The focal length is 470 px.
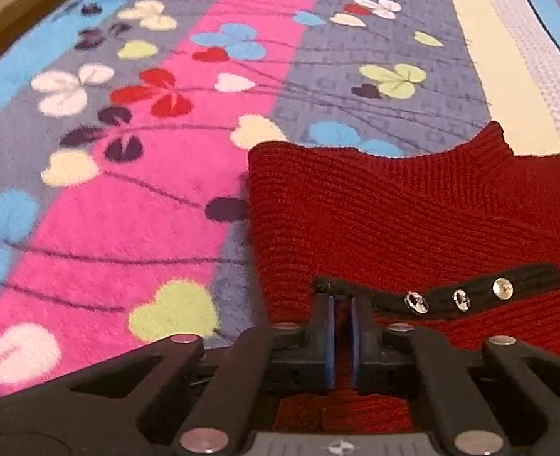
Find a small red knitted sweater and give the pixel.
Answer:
[483, 224]

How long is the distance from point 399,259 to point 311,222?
52mm

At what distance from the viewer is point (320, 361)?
0.313 ft

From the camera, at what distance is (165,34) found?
0.418 metres

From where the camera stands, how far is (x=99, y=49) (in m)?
0.382

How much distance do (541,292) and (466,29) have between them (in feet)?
1.546

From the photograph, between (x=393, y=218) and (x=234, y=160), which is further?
(x=234, y=160)

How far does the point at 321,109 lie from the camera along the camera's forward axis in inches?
14.72

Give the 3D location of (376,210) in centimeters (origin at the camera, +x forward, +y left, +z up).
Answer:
(26.5, -5.5, 1.0)

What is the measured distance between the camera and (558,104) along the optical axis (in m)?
0.473

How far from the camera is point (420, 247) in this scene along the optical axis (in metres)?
0.258

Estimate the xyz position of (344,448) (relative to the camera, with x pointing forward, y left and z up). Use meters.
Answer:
(0.061, -0.008, -0.032)

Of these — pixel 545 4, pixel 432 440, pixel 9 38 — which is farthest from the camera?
pixel 9 38

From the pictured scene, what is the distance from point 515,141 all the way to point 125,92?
349 millimetres

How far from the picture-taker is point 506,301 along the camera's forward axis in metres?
0.228

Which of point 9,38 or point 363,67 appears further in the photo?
point 9,38

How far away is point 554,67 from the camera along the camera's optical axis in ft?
1.823

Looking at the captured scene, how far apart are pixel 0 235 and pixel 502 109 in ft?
1.490
